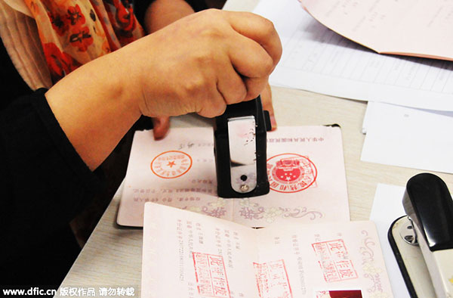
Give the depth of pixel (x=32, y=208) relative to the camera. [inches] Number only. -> 19.6
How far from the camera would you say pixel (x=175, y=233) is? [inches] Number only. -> 18.8
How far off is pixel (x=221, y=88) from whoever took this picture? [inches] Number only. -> 19.7
